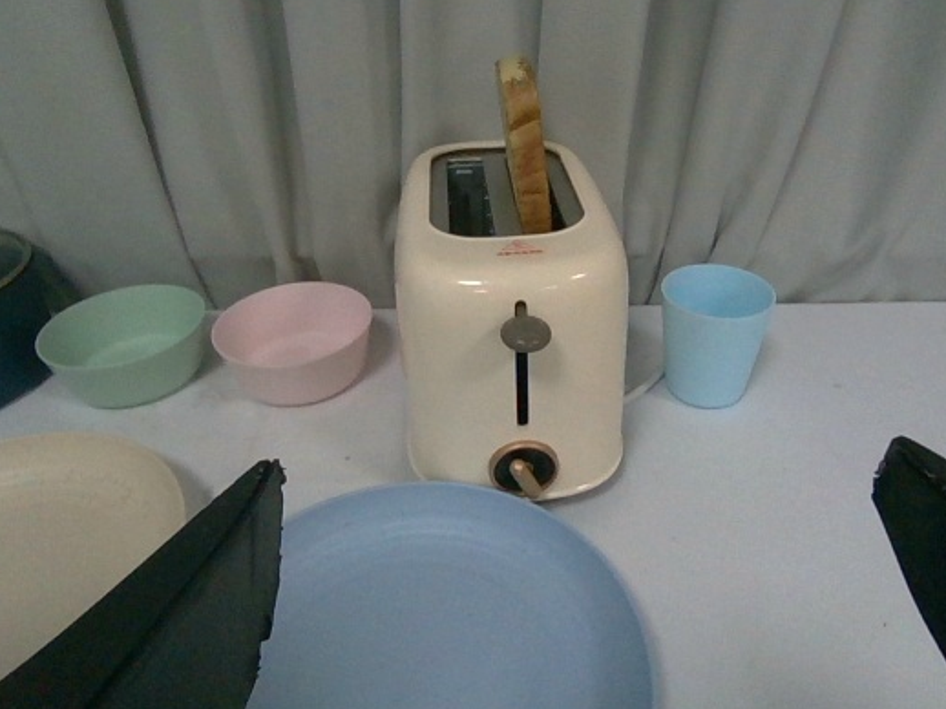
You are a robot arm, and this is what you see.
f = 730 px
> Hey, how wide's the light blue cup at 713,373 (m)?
0.066 meters
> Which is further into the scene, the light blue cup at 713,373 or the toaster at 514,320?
the light blue cup
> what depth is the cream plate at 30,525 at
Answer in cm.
42.6 centimeters
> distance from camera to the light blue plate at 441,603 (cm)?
37.2 centimeters
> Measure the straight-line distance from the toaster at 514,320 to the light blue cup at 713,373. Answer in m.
0.206 meters
